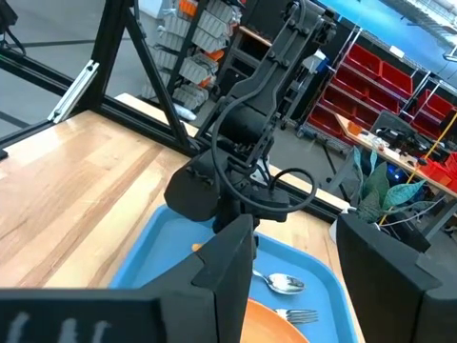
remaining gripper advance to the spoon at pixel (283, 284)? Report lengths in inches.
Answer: Around 11.5 inches
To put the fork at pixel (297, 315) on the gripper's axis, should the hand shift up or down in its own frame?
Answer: Down
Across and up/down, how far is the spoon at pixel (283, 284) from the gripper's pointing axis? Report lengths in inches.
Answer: Right: 0.7 inches, down: 10.8 inches
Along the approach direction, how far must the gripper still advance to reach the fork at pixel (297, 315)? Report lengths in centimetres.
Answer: Around 25.1 centimetres
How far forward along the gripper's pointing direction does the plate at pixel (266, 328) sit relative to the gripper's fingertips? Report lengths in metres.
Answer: Around 0.202 metres
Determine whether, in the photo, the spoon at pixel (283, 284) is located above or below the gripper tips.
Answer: Below
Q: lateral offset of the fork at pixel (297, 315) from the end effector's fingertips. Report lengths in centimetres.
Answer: Right: 3.7 centimetres
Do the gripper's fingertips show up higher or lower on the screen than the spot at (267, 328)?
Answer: Higher
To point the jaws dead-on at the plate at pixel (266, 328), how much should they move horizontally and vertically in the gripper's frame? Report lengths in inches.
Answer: Left: 0.4 inches, down: 10.5 inches
